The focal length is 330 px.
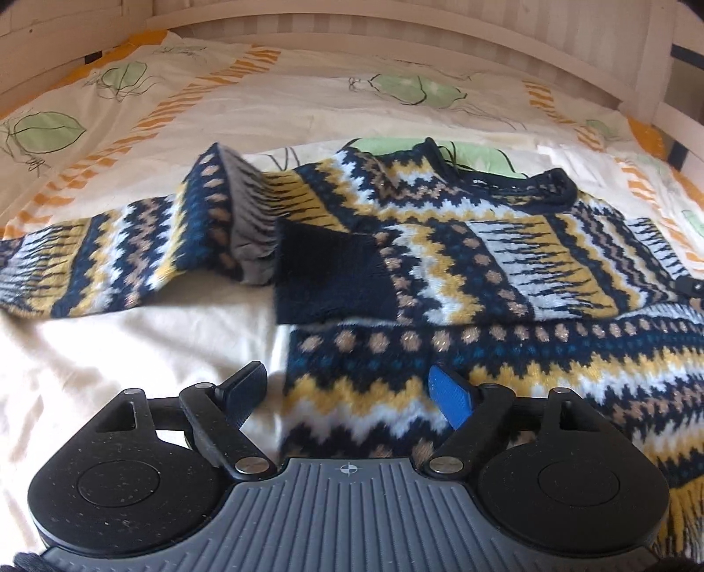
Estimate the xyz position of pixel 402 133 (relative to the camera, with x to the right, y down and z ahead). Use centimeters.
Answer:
(6.6, -19.8, 36.7)

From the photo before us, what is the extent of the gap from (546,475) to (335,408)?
0.09 meters

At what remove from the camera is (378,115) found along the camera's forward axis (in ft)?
1.31

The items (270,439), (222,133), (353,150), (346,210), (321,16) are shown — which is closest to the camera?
(270,439)

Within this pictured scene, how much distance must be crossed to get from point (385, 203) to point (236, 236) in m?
0.13

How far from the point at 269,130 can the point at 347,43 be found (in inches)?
29.71

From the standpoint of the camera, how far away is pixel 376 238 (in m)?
0.21

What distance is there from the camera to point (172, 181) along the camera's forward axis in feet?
0.84

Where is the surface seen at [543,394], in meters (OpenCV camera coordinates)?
(0.093, 0.047, 0.133)

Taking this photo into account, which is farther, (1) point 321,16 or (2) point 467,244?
(1) point 321,16

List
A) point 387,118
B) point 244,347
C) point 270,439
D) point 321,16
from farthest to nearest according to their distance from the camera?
point 321,16 → point 387,118 → point 244,347 → point 270,439

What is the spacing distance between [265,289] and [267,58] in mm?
833

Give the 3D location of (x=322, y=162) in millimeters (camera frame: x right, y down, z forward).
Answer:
(-23, -120, 281)

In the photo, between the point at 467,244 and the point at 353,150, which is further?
the point at 353,150

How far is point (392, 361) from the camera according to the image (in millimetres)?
143

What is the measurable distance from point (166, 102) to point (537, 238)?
601 millimetres

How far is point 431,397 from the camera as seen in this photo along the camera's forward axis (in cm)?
13.0

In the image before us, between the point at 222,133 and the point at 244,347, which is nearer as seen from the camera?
the point at 244,347

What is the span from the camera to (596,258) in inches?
8.44

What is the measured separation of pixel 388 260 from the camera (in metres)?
0.19

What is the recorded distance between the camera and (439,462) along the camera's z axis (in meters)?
0.06

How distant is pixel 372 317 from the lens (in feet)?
0.53

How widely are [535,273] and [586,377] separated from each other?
0.08 meters
